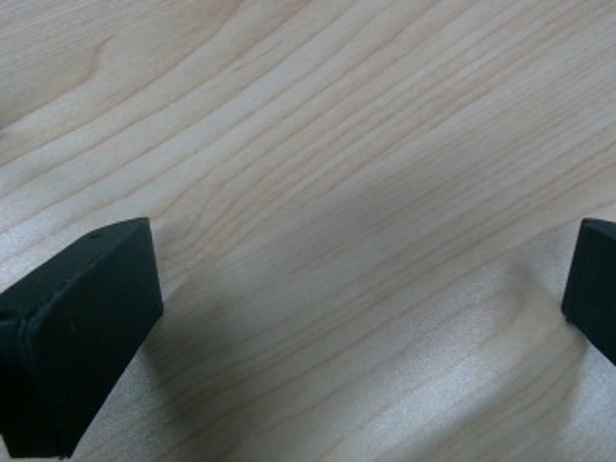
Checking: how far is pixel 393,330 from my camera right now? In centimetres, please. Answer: approx. 9.2 cm
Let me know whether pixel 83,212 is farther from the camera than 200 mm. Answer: no
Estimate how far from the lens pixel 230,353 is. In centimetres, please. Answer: approx. 9.1 cm
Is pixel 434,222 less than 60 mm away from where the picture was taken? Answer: no
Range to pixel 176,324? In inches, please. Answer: approx. 3.7 in
